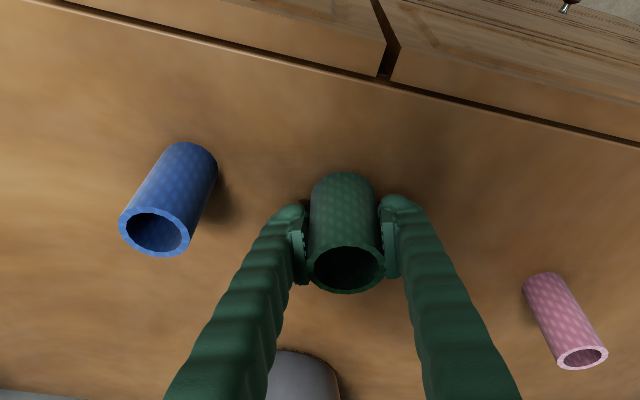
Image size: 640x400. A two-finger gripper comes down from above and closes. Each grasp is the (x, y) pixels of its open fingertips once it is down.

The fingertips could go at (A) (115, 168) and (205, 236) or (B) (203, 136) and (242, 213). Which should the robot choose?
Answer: A

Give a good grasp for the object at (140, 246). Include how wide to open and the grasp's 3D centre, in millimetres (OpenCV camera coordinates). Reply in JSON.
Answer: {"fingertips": [[123, 171], [221, 217]], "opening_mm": 58, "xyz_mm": [-83, -2, 213]}

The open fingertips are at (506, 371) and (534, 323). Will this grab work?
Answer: No

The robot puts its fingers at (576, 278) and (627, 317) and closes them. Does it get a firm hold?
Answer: No

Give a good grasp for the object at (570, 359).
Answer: [[523, 330], [600, 306]]

